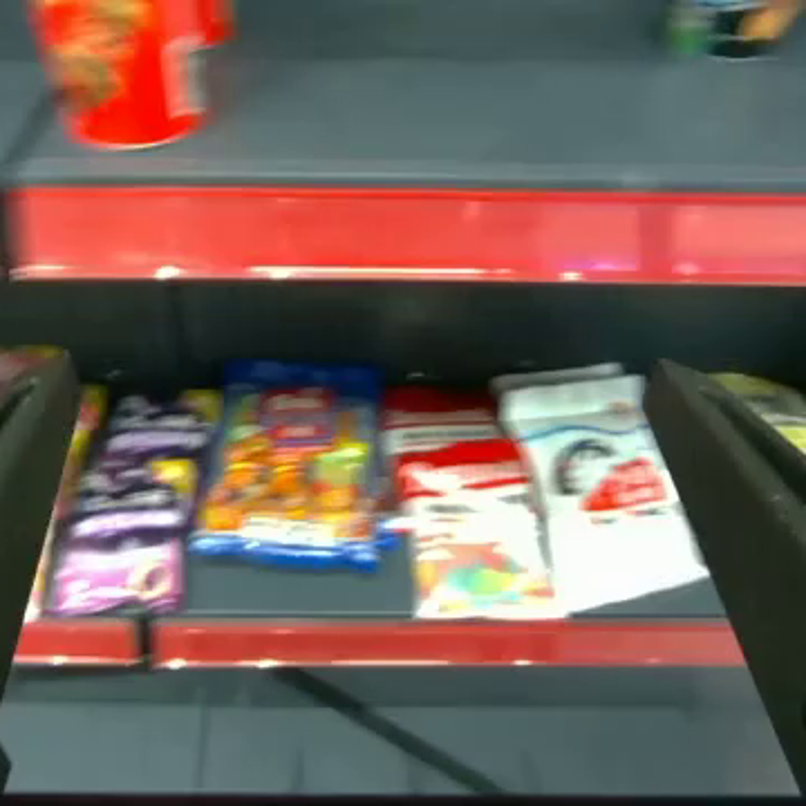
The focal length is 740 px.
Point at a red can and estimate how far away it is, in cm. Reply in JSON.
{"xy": [122, 43], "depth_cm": 31.4}
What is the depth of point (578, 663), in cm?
65.7
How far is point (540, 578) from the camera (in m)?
0.641
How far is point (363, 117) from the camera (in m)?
0.368
